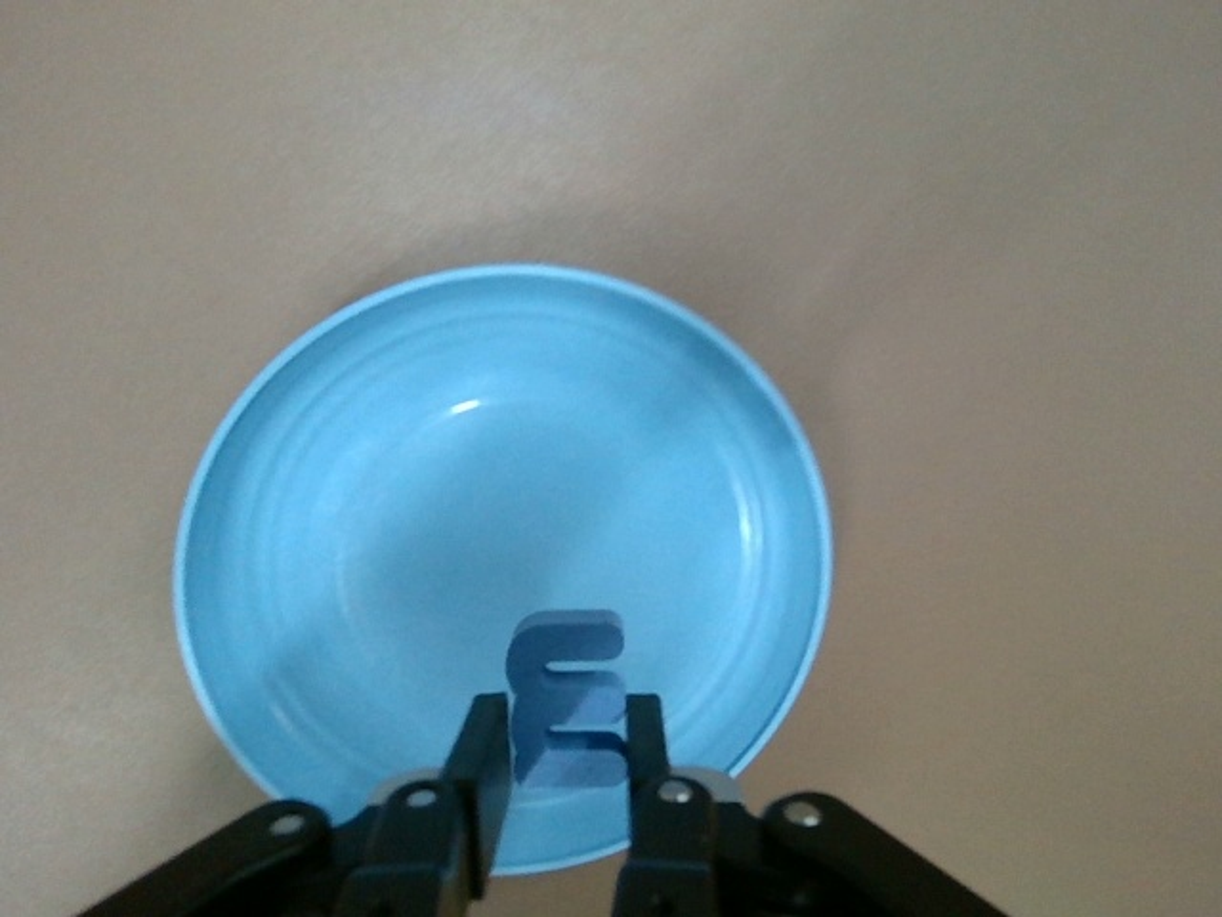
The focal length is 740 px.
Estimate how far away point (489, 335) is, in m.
0.223
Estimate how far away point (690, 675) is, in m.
0.260
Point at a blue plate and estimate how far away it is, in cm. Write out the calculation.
Pixel: (499, 444)
Endpoints: (177, 570), (823, 494)
Span in pixels = √((823 − 177)² + (570 − 494)²) = 650 px
True span ≈ 19.0 cm
Distance = focal length × true span ÷ span in pixels = 740 × 19.0 ÷ 650 = 21.6 cm
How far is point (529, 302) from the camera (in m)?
0.217
